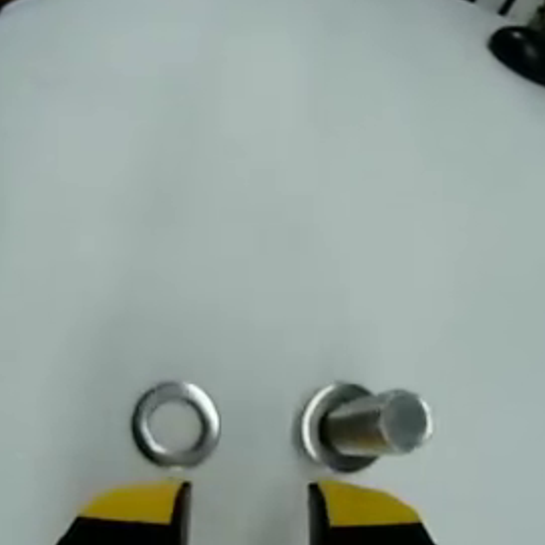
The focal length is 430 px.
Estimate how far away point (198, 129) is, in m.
0.22
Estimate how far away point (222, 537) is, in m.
0.15
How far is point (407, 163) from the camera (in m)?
0.22
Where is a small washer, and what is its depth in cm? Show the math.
Position in the image: (173, 393)
Opposite edges: (131, 424), (218, 424)
Apparent span = 218 - 131 = 87 px
True span ~ 3.5 cm
Depth = focal length * true span / apparent span = 430 * 3.5 / 87 = 17.3 cm
